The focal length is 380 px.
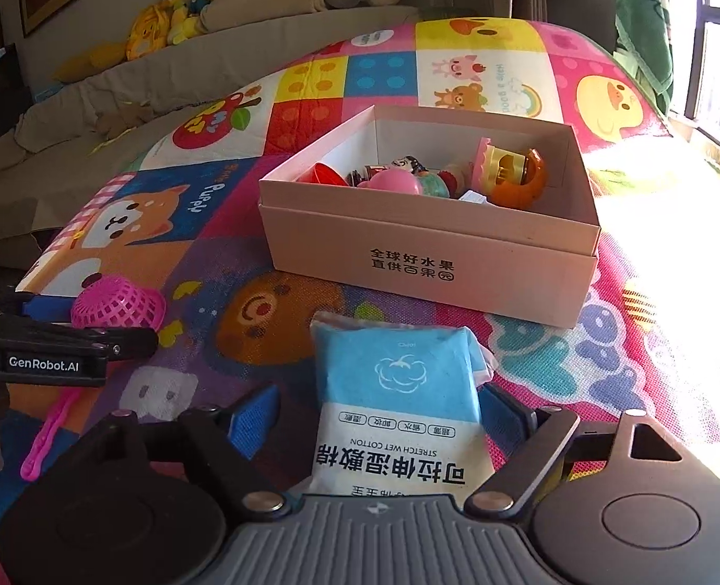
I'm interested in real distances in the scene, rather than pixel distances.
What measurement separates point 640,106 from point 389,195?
0.520 metres

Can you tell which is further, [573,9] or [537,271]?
[573,9]

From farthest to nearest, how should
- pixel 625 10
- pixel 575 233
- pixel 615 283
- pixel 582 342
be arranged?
pixel 625 10, pixel 615 283, pixel 582 342, pixel 575 233

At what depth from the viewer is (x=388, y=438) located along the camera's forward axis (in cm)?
11.7

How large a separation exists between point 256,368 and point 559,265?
16.9 centimetres

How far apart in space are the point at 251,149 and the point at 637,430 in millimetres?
504

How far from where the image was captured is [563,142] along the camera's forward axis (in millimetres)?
299

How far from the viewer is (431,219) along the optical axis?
0.197 metres

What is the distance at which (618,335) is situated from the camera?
0.194 metres

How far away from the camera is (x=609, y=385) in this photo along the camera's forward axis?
0.170 m

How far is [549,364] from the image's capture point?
0.186 meters

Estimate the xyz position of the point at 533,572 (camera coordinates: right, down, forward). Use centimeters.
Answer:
(2.2, 3.7, 3.8)

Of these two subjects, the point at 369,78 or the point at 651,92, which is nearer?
the point at 369,78

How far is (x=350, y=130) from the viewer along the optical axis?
0.322m

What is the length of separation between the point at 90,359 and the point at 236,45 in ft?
4.443

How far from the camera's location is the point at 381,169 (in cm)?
32.5

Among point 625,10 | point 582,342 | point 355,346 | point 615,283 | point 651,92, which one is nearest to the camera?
point 355,346

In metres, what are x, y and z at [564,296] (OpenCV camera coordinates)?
(0.109, 0.002, 0.189)

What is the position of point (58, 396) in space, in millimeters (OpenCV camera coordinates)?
(-199, 67, 192)

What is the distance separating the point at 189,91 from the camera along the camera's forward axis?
1239 mm

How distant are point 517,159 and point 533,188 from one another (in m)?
0.027

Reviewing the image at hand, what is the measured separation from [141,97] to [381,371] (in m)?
1.704

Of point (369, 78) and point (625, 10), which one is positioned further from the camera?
point (625, 10)
